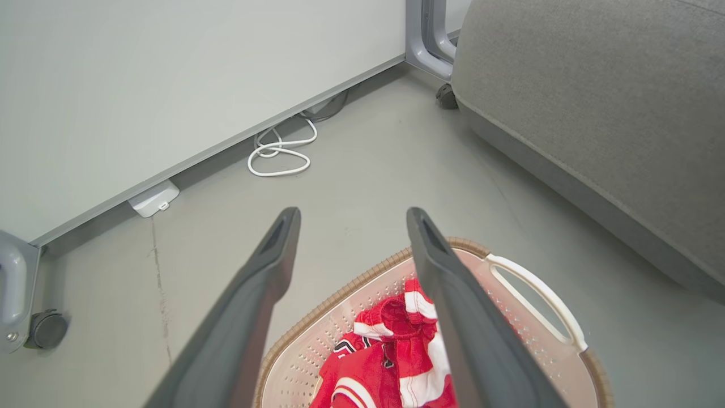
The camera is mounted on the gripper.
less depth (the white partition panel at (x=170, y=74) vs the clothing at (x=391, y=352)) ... the clothing
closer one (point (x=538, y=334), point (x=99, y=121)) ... point (x=538, y=334)
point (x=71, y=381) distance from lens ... 16 inches
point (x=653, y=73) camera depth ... 10 inches
